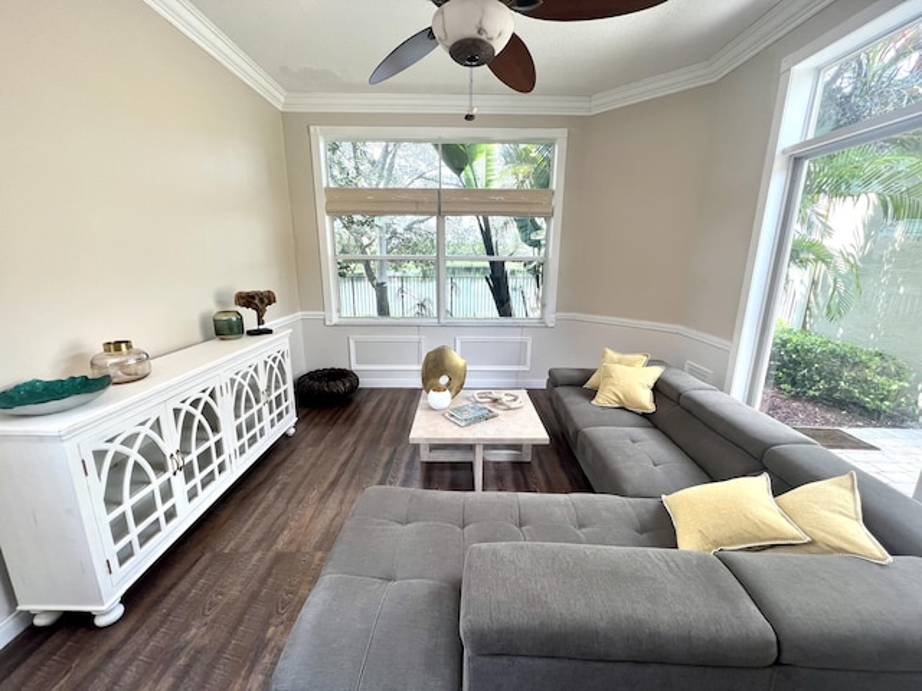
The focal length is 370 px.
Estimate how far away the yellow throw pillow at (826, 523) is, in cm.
114.3
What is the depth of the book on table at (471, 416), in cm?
232.0
